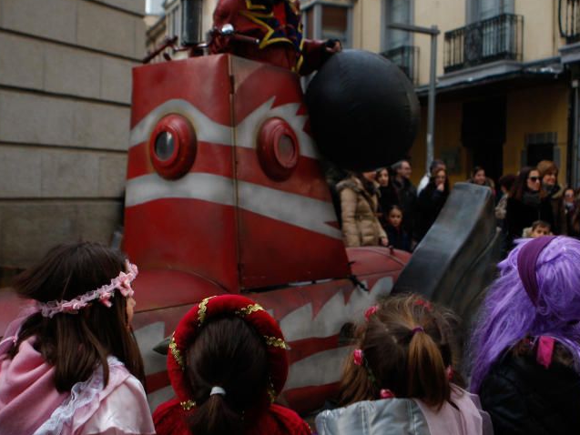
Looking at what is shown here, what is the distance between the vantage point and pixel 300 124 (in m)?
3.73

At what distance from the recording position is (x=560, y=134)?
1608 cm

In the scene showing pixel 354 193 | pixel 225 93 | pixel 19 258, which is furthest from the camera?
pixel 19 258

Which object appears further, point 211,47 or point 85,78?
point 85,78

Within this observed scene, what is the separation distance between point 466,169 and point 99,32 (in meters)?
13.2

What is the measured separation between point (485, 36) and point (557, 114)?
9.66 ft

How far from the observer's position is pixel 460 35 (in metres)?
18.7

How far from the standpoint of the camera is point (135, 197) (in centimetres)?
369

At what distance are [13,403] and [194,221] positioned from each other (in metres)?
1.73

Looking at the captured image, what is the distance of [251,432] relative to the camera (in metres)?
1.85

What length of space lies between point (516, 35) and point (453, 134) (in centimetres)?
394

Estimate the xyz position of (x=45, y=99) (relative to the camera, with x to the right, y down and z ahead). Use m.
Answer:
(-2.72, -1.32, 8.22)

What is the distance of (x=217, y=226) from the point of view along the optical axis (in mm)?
3368

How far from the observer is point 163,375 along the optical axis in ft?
9.57

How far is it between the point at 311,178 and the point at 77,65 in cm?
570

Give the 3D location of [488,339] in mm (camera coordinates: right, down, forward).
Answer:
(555, 343, 1998)

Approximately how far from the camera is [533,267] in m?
1.88

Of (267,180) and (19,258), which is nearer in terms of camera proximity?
(267,180)

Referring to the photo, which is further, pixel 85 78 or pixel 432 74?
pixel 432 74

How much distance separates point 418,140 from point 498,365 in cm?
2084

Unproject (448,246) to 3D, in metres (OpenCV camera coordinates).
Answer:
(0.88, 0.16, 3.96)

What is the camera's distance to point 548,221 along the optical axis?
6.57 metres

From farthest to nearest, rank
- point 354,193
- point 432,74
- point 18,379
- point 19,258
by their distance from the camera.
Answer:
point 432,74
point 19,258
point 354,193
point 18,379
